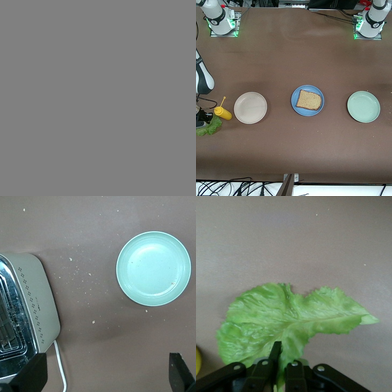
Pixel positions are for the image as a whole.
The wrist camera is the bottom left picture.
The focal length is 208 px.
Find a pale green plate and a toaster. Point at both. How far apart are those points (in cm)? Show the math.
Pale green plate: pixel (153, 268), depth: about 56.3 cm
Toaster: pixel (30, 303), depth: about 41.4 cm
Offset in the image plane: about 28.1 cm
Depth offset = 56.3 - 41.4 = 14.9 cm
Total distance = sqrt(offset in the image plane^2 + depth offset^2) = sqrt(28.1^2 + 14.9^2) = 31.8 cm
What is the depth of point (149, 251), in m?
0.556
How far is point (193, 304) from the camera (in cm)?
58.1
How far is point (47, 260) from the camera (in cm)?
55.9
